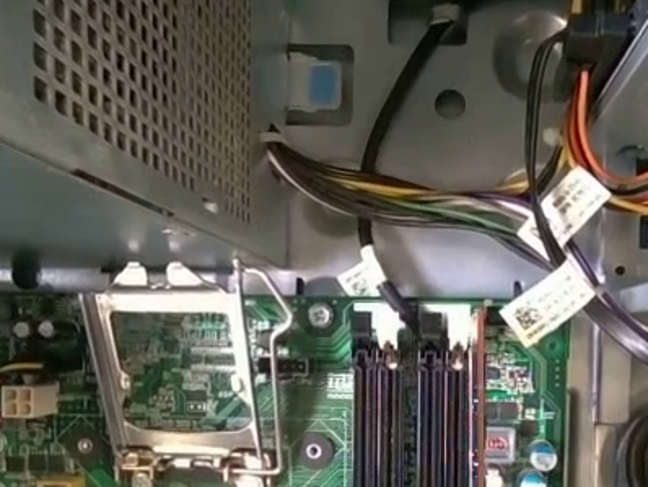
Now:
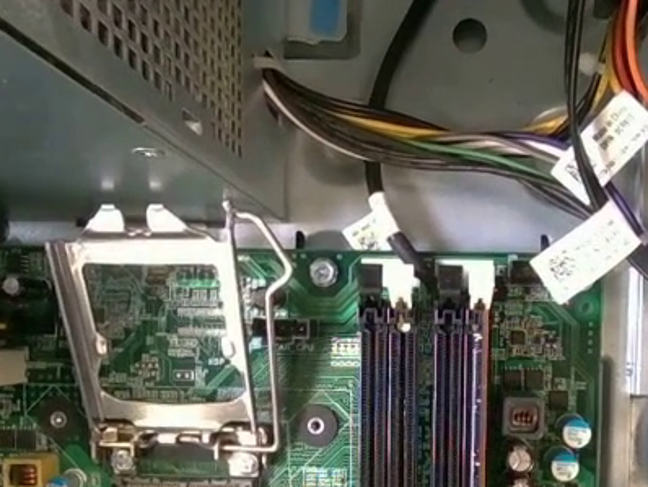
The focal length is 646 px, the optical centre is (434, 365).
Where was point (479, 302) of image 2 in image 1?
[457, 344]
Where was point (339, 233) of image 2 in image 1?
[334, 279]
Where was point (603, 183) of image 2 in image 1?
[562, 243]
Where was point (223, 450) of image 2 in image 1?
[232, 473]
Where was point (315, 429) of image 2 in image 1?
[313, 454]
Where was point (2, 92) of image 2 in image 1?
[67, 204]
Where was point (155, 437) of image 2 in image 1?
[171, 461]
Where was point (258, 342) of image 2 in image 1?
[262, 378]
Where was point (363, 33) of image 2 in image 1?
[356, 101]
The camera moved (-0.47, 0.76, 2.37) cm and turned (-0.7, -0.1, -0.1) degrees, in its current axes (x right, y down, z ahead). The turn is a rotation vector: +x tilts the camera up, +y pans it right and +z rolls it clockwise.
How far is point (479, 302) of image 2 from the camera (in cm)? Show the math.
Same point in image 1: (457, 344)
Lens distortion: small
With the camera's turn undone = (457, 344) rotated by (0.7, 0.1, 0.1) degrees = (458, 336)
Disparity in y = 336 - 302 = 34 px
Pixels from centre = 336 - 365 = -29 px
Depth = (focal length * move down - pixels from centre * move ahead) / disparity = (646 * 0.76 - (-29) * 2.37) / 34 = (490.96 - (-68.73)) / 34 = 559.69 / 34 = 16.5 cm
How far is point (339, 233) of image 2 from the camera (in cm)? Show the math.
Same point in image 1: (334, 279)
Lens distortion: small
With the camera's turn undone = (334, 279) rotated by (0.7, 0.1, 0.1) degrees = (335, 271)
Disparity in y = 271 - 233 = 38 px
Pixels from centre = 271 - 365 = -94 px
Depth = (focal length * move down - pixels from centre * move ahead) / disparity = (646 * 0.76 - (-94) * 2.37) / 38 = (490.96 - (-222.78)) / 38 = 713.74 / 38 = 18.8 cm
